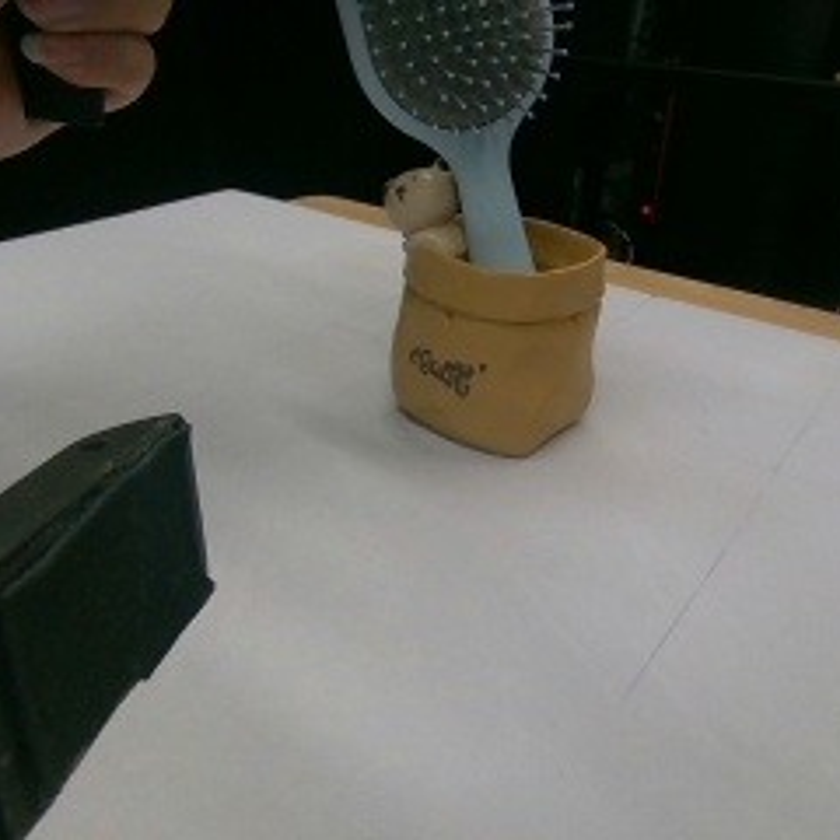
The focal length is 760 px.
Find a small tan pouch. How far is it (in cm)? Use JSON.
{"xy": [491, 337], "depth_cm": 27.5}
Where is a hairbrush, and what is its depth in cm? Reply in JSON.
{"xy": [453, 57], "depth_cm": 24.2}
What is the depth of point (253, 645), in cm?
21.1
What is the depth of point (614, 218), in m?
2.051
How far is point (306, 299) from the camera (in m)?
0.441
